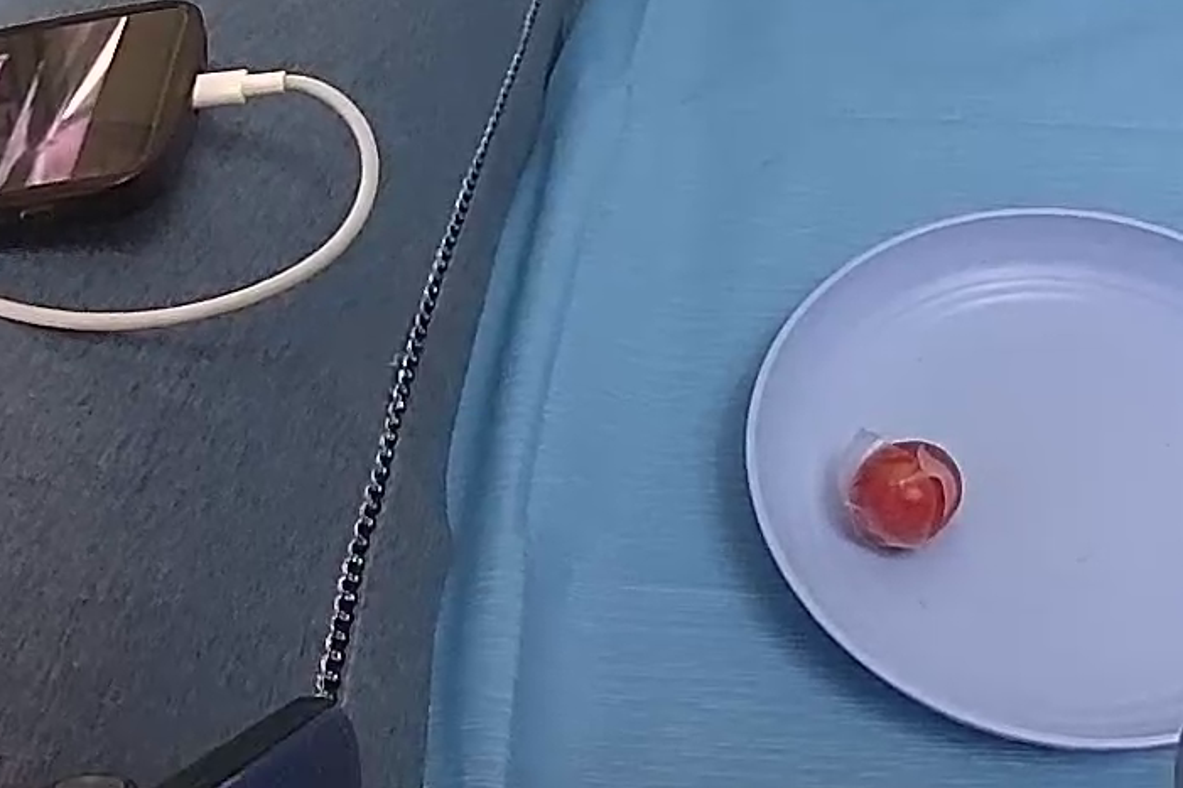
The red plastic-wrapped fruit at (900, 495) measures 3.4 cm across.
From where the picture was taken, the red plastic-wrapped fruit at (900, 495) is about 35.7 cm away.
